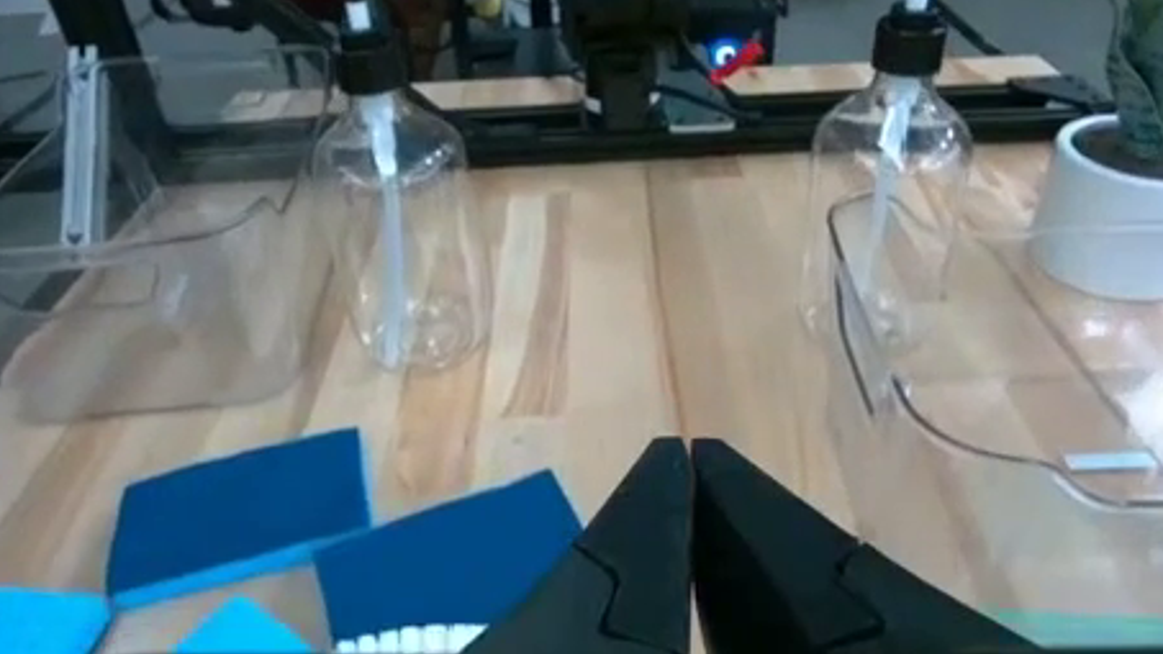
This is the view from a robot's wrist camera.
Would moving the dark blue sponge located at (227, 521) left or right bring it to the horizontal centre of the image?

right

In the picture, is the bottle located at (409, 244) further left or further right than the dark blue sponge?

right

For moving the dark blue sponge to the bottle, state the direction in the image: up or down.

up

